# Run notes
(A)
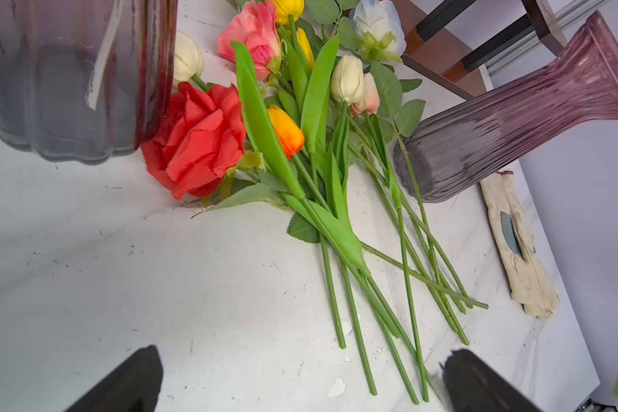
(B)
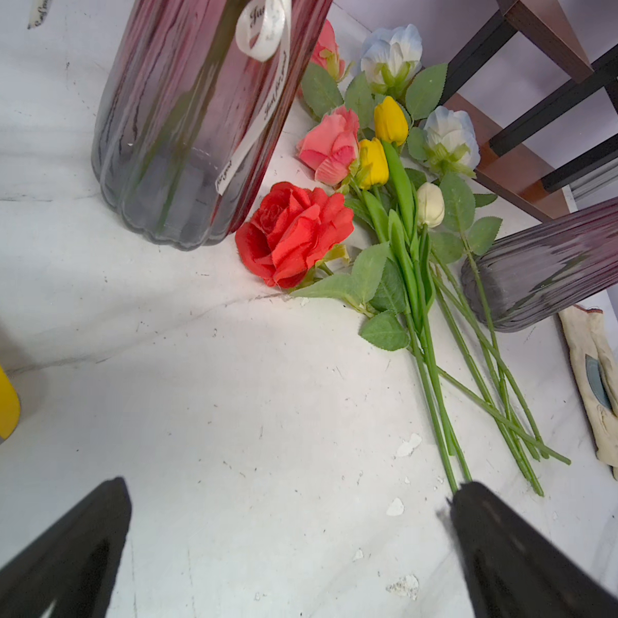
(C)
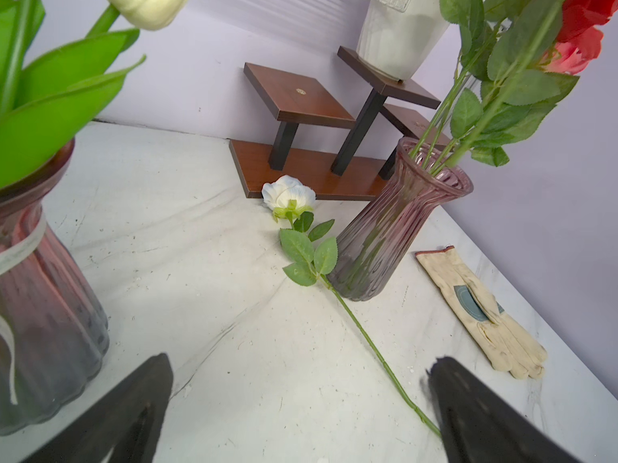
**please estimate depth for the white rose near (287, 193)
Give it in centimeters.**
Roughly 44.8 cm.

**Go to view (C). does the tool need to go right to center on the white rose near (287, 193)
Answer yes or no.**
No

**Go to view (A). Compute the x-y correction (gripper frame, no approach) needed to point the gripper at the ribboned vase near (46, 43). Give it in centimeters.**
The move is 10.0 cm to the left and 8.6 cm up.

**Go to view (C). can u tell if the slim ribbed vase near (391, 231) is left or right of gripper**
For the slim ribbed vase near (391, 231), it's right.

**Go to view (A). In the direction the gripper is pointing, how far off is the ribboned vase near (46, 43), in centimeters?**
6.5 cm along the approach axis.

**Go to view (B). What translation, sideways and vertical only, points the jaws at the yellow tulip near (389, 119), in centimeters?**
Adjust 9.8 cm to the right and 8.6 cm up.

